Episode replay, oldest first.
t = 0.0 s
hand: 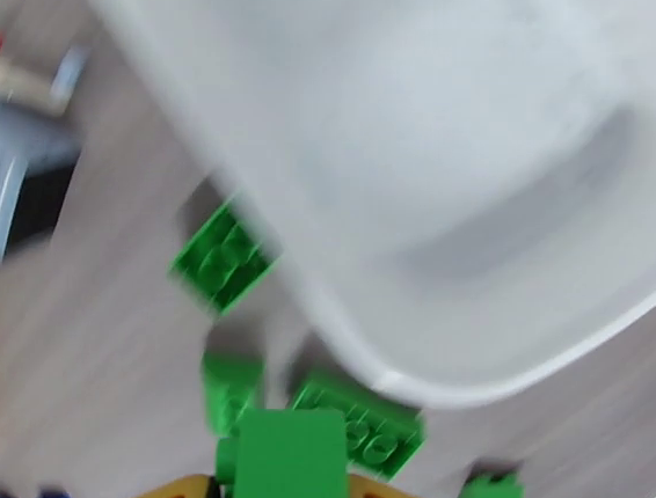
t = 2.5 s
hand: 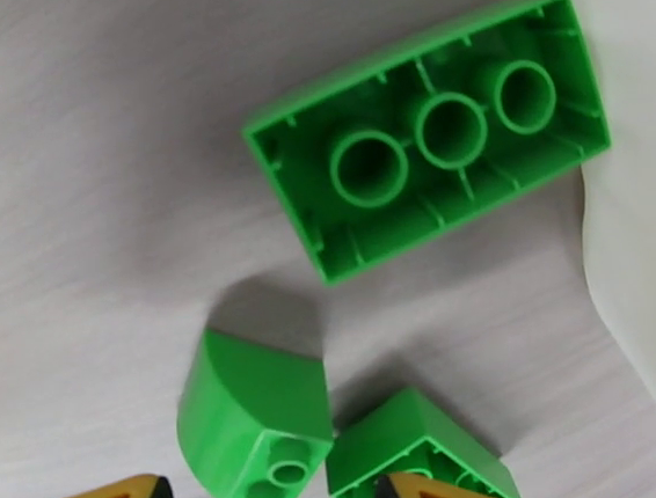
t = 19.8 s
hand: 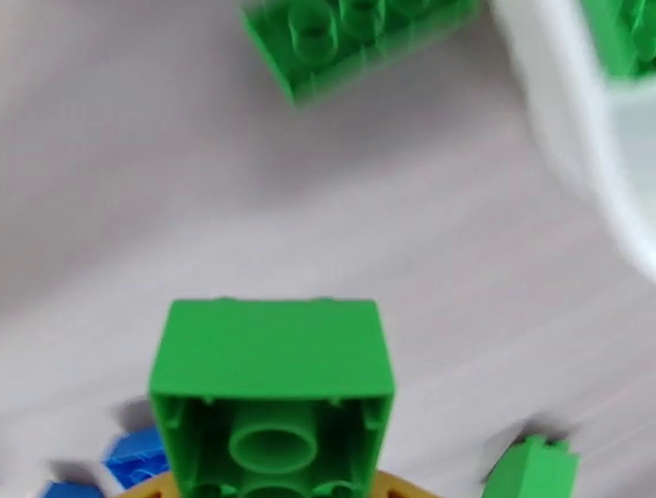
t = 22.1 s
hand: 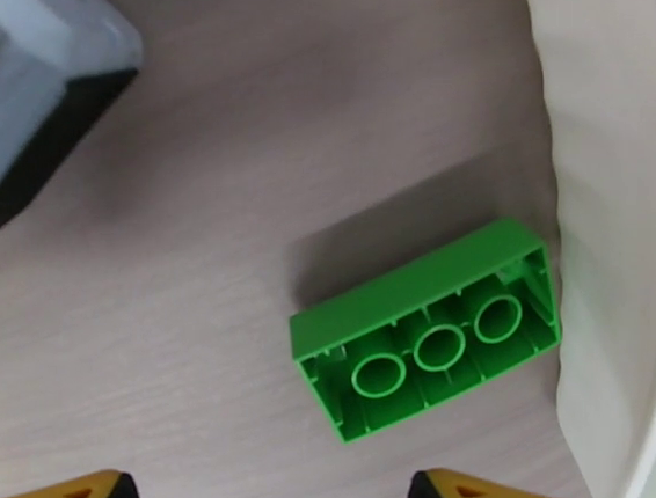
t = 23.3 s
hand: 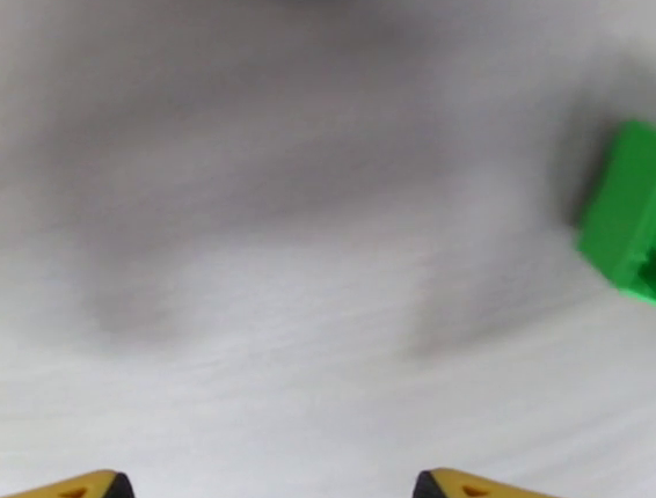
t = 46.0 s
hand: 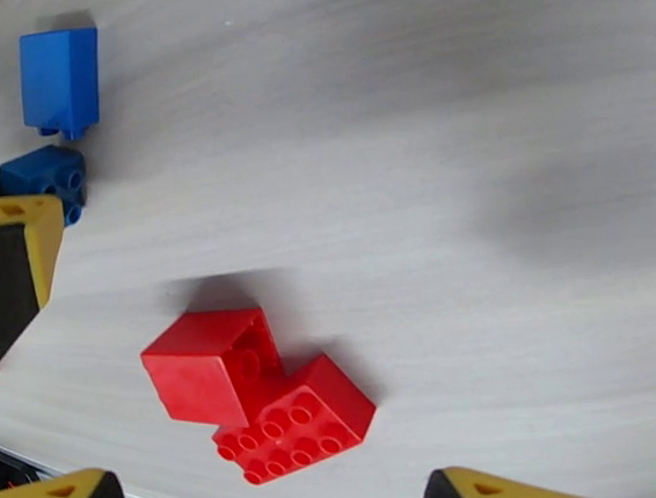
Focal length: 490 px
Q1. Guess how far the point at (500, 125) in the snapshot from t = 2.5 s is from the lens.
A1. 8.7 centimeters

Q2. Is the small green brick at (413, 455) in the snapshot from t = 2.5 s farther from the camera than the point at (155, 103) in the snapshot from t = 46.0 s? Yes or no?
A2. No

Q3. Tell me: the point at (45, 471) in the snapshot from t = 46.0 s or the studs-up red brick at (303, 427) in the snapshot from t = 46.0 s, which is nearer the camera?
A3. The studs-up red brick at (303, 427) in the snapshot from t = 46.0 s

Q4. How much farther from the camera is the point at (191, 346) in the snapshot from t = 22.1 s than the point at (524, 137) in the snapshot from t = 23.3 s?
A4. 3.8 centimeters

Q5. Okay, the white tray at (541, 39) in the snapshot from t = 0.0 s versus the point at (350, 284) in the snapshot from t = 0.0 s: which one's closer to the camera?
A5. The point at (350, 284) in the snapshot from t = 0.0 s

